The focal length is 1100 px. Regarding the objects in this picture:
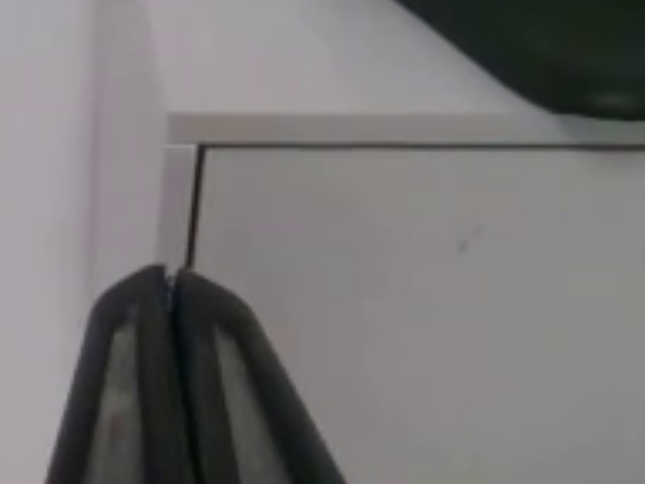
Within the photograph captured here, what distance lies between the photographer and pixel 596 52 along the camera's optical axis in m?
0.274

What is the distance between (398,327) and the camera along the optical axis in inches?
11.68

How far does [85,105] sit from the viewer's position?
0.492 meters

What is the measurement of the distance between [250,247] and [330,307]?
0.100 feet

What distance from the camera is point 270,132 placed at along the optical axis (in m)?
0.254

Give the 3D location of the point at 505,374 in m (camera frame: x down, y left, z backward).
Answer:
(0.037, -0.048, -0.316)

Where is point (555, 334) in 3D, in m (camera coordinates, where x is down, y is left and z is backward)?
(0.025, -0.060, -0.312)

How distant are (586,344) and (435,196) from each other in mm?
71

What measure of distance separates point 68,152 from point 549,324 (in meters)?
0.270

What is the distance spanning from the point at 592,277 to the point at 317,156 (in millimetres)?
86

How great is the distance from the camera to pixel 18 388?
0.571m

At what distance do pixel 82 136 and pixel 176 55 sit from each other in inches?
9.54

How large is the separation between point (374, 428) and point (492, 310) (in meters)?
0.047

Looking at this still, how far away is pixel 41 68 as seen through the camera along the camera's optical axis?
48.0 centimetres

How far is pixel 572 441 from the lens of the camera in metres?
0.339

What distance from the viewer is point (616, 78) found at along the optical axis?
26.7 cm

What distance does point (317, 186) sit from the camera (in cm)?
26.5

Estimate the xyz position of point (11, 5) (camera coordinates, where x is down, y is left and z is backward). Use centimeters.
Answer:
(-10.2, 13.3, -46.4)
